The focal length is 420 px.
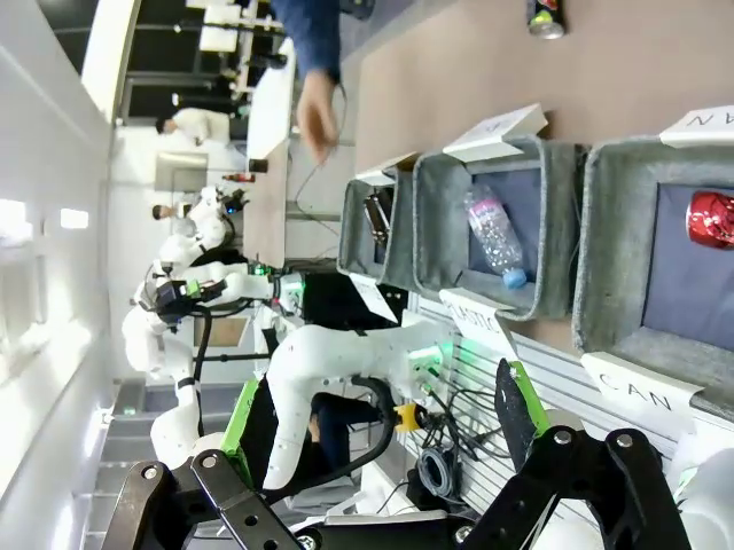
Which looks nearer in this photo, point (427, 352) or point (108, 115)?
point (427, 352)

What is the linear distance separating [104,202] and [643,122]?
18.330 feet

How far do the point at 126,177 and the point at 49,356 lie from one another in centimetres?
286.1

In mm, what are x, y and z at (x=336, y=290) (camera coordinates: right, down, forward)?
(-153, 33, 2059)

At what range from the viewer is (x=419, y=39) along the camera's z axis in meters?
0.811

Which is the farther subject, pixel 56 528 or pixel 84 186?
pixel 84 186

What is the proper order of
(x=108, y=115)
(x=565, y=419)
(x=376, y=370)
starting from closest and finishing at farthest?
(x=565, y=419)
(x=376, y=370)
(x=108, y=115)

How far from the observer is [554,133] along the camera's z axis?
51.7cm

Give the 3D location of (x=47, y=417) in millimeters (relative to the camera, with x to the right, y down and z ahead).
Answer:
(-2630, 1102, 2598)

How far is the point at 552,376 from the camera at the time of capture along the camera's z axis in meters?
0.706

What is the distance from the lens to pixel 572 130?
19.07 inches

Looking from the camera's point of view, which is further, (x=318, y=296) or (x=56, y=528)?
(x=56, y=528)

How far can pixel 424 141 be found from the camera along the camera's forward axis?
816 mm

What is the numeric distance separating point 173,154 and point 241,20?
2001 mm

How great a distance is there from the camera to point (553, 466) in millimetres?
89

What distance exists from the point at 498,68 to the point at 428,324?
0.643 meters

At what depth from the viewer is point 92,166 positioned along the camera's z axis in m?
3.975

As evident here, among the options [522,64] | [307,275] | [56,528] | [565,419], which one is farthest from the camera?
[56,528]

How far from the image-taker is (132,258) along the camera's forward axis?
15.989ft

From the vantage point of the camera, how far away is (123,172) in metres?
4.747

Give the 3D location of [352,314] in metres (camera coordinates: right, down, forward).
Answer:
(-0.075, 0.154, 2.086)

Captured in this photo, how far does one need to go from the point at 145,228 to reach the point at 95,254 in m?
0.846

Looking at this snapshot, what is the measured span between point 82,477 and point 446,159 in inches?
167.66
